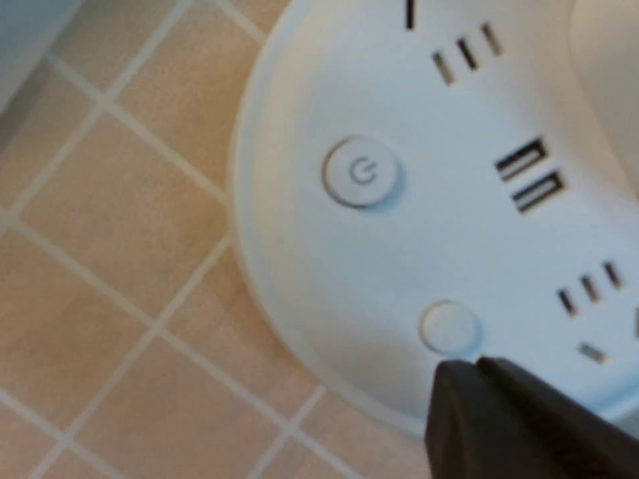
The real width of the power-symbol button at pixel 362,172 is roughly 16mm.
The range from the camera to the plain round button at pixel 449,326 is 134mm.
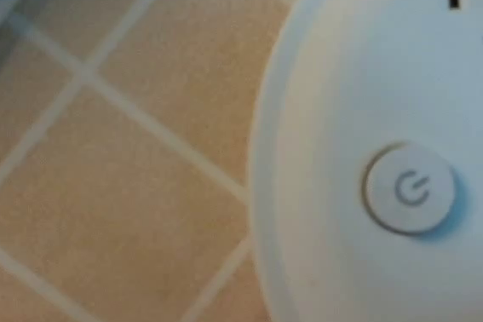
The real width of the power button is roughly 15mm.
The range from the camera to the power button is 128mm.
